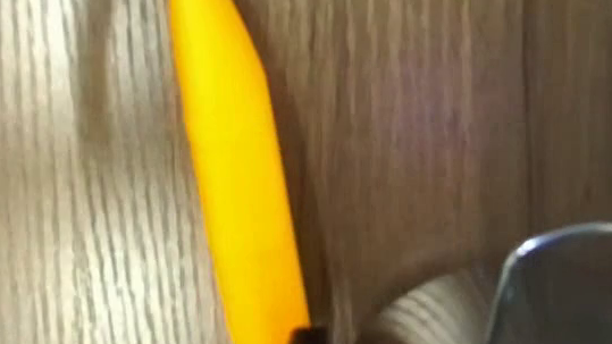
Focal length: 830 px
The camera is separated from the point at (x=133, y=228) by 7.6 in.
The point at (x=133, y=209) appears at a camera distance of 7.6 in.
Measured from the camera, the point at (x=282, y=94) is 7.4 in away.
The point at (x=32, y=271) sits 7.7 in from the camera.
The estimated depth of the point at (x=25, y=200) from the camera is 7.7 in.
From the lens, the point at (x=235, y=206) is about 7.1 in away.
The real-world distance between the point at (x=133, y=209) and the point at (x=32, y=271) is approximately 1.1 in.
